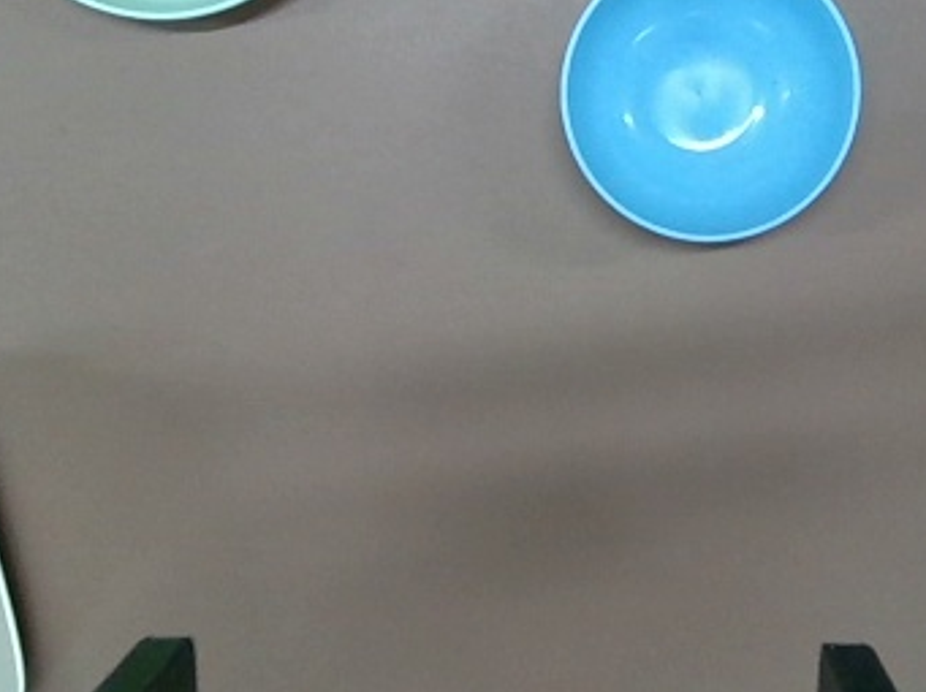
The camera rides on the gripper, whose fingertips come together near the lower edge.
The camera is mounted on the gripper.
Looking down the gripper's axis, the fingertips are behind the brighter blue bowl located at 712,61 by fourteen inches.
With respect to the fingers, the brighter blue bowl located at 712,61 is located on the right.
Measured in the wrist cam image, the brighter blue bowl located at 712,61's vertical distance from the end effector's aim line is five inches up.
